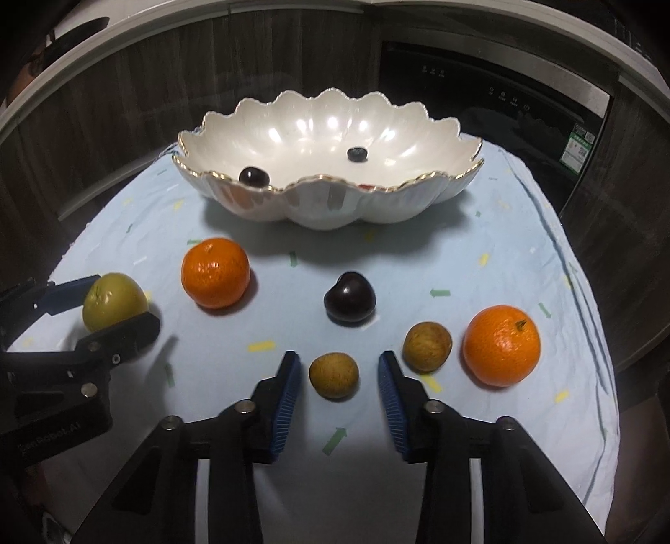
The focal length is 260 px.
[request] How far away from the viewer does the surface at 346,368 sit?
[reply] Maybe 11.0 centimetres.
[request] How much distance separates the camera from the surface at 423,247?
[reply] It's about 18.6 centimetres away.
[request] How far is the surface at 204,162 beyond the surface at 362,315 as seen from the camera?
[reply] by 5.6 centimetres
[request] Estimate how far from the lens the surface at 303,246 is.
[reply] The depth is 18.3 centimetres.
[request] Looking at this photo, what's the depth of the surface at 201,103?
[reply] The depth is 42.6 centimetres.
[request] Compute the depth of the surface at 533,247 in camera coordinates.
[reply] The depth is 19.1 centimetres.
